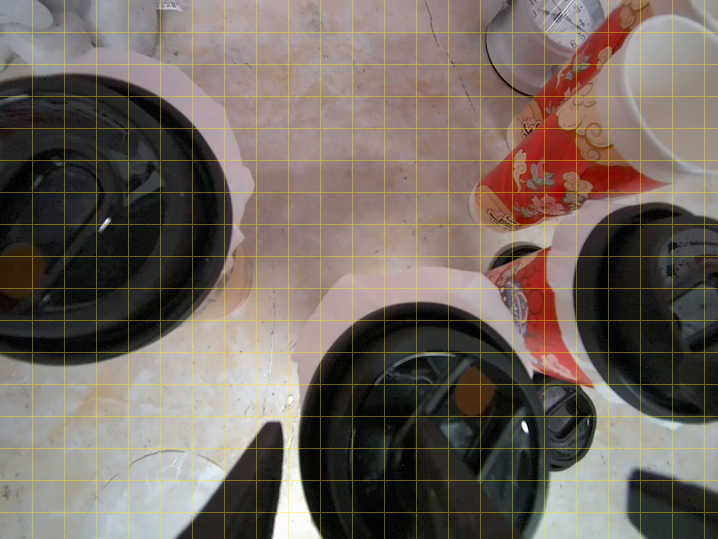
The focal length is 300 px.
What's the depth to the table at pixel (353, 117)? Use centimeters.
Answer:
Depth: 31.6 cm.
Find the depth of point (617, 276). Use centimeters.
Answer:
Point (617, 276) sits about 13.0 cm away.
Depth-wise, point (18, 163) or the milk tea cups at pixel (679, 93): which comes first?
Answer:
Point (18, 163) is closer.
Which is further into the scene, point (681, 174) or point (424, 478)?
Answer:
It would be point (681, 174).
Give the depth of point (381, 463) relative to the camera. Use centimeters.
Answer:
It's about 9.3 cm away.
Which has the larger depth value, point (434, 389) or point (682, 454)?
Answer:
It's point (682, 454).
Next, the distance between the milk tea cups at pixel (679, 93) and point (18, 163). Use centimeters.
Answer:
Around 31.9 cm.
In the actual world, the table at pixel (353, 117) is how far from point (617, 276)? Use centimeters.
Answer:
Roughly 26.5 cm.
